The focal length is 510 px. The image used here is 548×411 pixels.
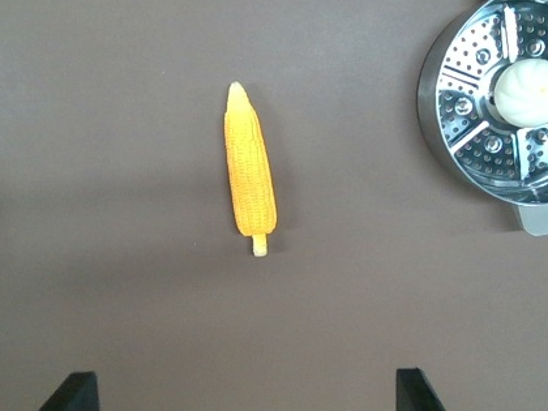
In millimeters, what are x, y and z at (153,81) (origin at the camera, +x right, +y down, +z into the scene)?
(-144, -148, 603)

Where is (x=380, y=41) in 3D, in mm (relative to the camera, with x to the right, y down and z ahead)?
(125, -193, 586)

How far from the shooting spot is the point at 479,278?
25.24 inches

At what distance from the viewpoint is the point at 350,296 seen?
650mm

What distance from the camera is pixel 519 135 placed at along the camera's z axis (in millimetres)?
603

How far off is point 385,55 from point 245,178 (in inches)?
8.64

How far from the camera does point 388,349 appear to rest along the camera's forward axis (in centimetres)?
66.2

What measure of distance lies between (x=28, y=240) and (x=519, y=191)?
610mm

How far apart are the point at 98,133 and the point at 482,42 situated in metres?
0.47

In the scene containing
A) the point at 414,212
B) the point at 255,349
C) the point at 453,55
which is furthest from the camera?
the point at 255,349

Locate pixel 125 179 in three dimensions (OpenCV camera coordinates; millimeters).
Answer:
(-183, -32, 627)

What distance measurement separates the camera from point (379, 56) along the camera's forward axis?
23.23 inches

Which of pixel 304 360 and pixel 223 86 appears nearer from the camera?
pixel 223 86

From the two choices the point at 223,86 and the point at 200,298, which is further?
the point at 200,298

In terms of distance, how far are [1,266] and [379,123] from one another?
511mm

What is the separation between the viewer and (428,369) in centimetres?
66.7

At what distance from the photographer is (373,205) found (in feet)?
2.05

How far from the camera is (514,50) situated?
0.58 m

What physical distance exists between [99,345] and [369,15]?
1.764ft

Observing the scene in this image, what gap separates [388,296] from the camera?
64.8 centimetres

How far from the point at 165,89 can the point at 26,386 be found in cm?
44.0

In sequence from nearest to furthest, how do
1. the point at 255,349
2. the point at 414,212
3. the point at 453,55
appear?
the point at 453,55 → the point at 414,212 → the point at 255,349
